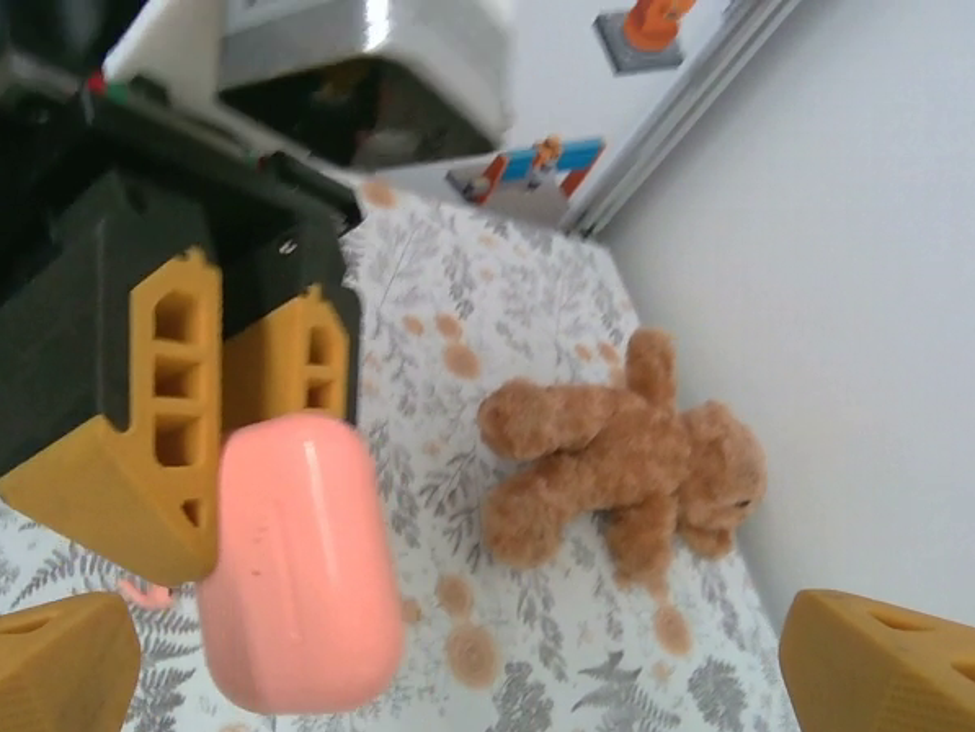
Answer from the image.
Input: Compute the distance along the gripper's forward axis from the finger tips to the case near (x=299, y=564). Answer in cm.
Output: 2.6 centimeters
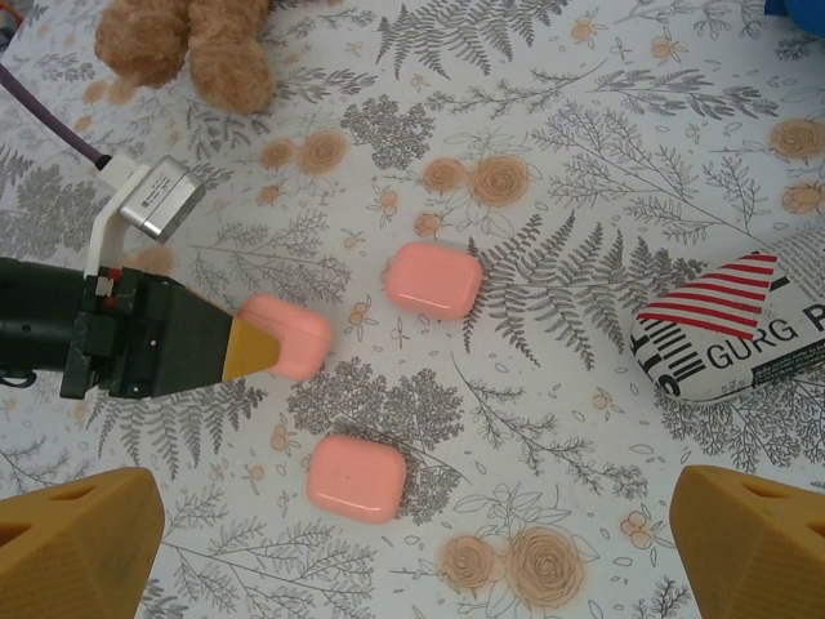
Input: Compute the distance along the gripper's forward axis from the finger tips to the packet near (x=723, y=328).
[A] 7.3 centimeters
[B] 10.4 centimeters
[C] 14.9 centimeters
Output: C
